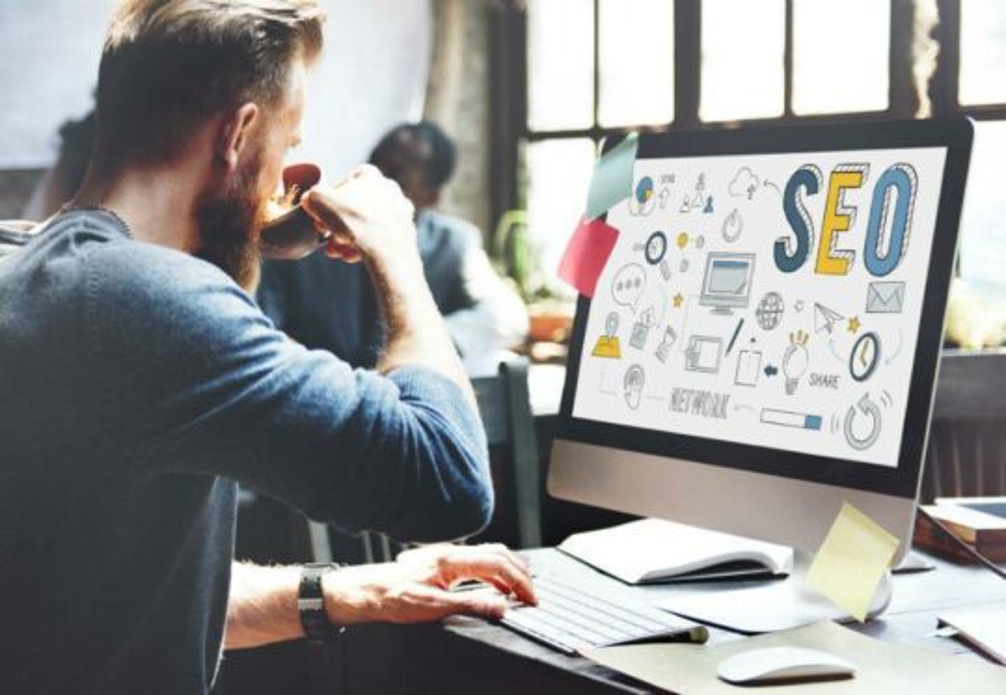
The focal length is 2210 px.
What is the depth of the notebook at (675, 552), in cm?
216.6
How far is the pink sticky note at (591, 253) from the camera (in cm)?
222.0
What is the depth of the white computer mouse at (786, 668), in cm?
175.4
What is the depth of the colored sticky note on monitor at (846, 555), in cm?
192.3
